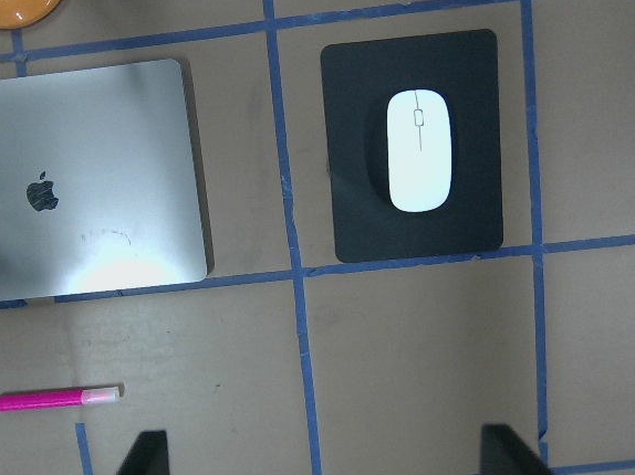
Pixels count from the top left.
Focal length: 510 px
measured fingertip distance to the mouse: 0.365 m
